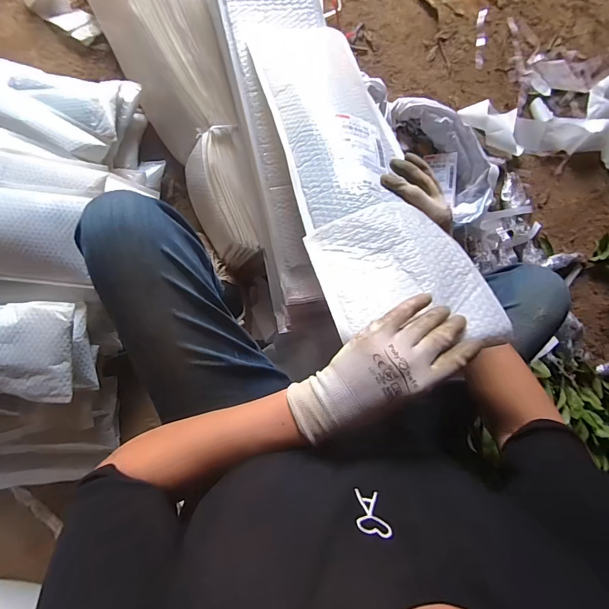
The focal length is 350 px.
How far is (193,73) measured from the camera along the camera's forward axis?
0.712 metres

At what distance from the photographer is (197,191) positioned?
0.801 m

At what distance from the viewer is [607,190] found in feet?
3.329

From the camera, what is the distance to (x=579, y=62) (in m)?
1.011

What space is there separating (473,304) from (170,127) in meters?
0.755

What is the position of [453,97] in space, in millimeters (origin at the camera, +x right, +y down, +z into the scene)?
(407, -566, 967)

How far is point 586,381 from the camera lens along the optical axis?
3.030 feet

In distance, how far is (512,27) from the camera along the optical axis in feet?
3.300

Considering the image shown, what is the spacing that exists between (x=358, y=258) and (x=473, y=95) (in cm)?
90.3

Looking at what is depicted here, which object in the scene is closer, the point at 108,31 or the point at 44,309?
the point at 44,309

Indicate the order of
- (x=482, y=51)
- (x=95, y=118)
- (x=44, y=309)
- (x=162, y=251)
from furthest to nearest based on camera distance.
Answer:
(x=482, y=51)
(x=95, y=118)
(x=44, y=309)
(x=162, y=251)

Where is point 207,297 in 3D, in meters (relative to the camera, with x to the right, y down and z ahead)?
(-0.131, -0.010, 0.478)

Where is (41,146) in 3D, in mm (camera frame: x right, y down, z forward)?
(-497, -299, 671)

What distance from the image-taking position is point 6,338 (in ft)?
1.954

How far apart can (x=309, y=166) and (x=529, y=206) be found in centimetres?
81.0

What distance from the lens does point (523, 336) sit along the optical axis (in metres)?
0.536

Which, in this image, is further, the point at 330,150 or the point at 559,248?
the point at 559,248

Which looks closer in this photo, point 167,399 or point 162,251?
point 162,251

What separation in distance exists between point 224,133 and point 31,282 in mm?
467

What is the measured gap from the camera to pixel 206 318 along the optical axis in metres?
0.473

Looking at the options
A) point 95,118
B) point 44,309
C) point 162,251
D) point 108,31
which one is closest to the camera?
point 162,251

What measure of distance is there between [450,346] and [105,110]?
76.6 cm

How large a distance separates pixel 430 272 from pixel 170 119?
70.1 centimetres
